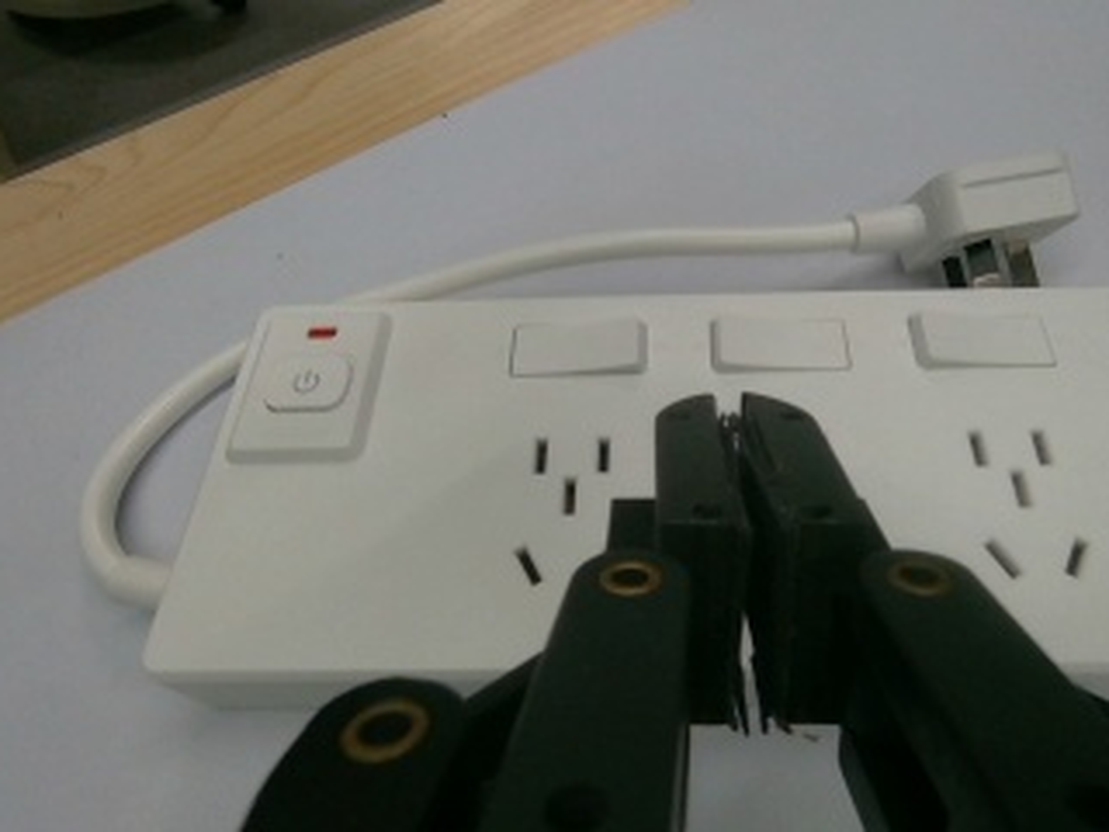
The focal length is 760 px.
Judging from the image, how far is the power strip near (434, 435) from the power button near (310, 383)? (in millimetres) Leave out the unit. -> 30
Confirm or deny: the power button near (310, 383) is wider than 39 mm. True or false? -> False
